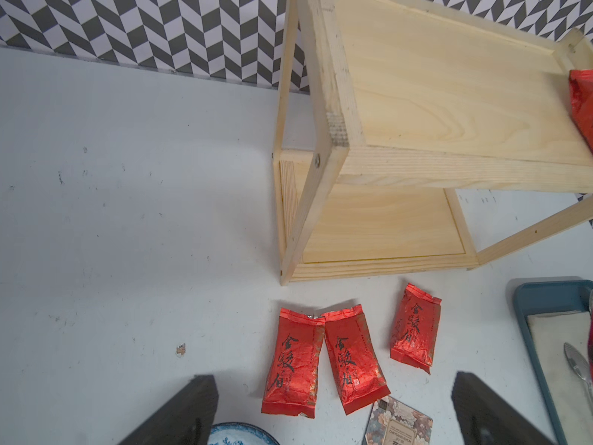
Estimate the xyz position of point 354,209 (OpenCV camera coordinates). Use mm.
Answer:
(87, -16, 361)

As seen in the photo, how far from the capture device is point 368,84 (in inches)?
6.57

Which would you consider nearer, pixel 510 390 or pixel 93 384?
pixel 93 384

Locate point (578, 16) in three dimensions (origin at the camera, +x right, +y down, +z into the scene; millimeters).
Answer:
(485, -335, 404)

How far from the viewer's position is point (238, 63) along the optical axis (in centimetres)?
43.2

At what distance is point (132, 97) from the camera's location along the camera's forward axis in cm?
39.1

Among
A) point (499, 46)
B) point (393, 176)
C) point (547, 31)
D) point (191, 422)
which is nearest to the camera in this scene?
point (191, 422)

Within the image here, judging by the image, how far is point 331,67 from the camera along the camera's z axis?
0.440ft

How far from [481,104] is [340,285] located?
237 millimetres

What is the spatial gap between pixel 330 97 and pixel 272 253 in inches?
9.23

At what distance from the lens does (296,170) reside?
37.4 centimetres

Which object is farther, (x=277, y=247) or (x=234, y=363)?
(x=277, y=247)

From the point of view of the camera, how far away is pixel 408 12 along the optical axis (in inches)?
8.43

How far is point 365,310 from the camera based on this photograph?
0.33 meters

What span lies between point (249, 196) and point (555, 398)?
0.50 m

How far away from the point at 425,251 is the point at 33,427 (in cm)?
45.4

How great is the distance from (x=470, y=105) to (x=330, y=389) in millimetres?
298

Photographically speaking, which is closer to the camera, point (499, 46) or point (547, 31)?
point (499, 46)

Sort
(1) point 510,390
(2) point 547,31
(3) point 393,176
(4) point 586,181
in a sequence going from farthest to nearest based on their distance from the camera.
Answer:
(2) point 547,31 > (1) point 510,390 > (4) point 586,181 > (3) point 393,176

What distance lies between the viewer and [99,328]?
269 millimetres

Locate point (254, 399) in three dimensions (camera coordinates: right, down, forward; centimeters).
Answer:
(-4.4, 17.7, 26.5)

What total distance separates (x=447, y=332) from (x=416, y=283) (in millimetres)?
73

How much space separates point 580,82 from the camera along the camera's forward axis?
0.20 metres
